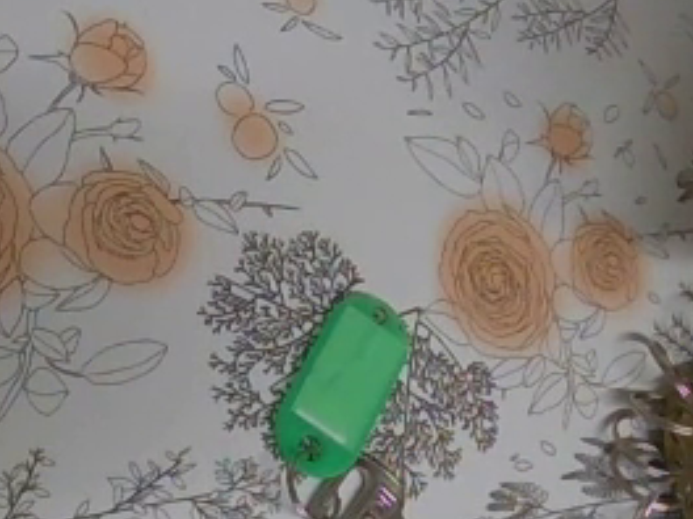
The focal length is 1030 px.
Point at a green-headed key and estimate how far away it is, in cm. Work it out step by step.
Location: (342, 384)
Edge pixels: (302, 365), (383, 408)
Size in pixels = sqrt((383 - 302)^2 + (408 - 365)^2) = 92 px
Physical size: about 2.2 cm
Distance = focal length * physical size / size in pixels = 1030 * 2.2 / 92 = 24.6 cm
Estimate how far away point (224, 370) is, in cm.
23.1
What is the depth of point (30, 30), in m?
0.22
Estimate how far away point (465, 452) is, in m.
0.26
